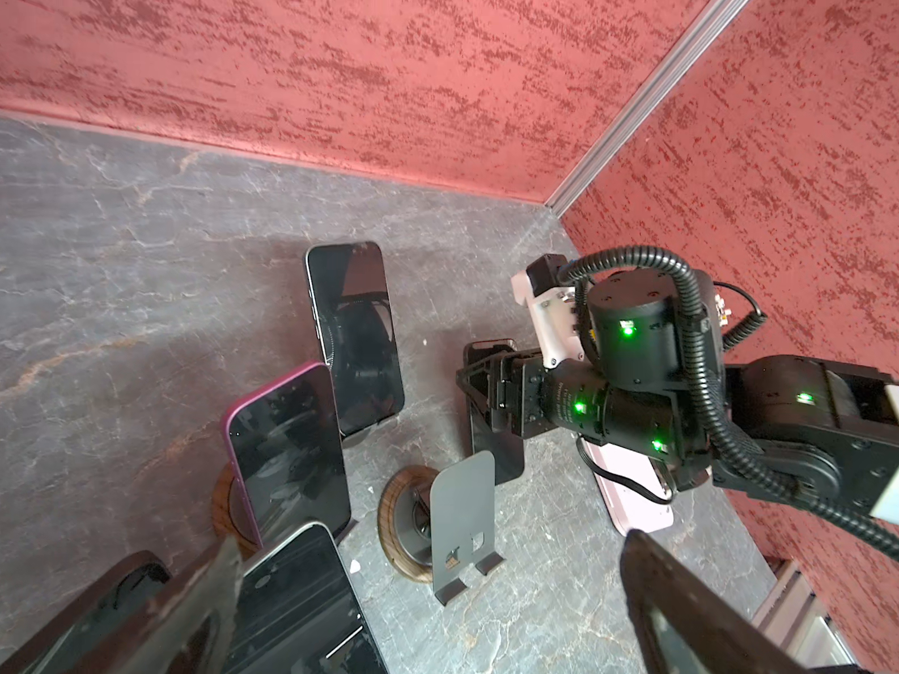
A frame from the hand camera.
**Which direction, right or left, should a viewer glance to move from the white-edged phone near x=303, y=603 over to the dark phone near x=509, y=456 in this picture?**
right

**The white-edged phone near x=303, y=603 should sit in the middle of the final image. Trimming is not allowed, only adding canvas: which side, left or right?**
left

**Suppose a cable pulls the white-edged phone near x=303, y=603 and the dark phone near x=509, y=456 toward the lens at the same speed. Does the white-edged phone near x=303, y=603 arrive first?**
yes

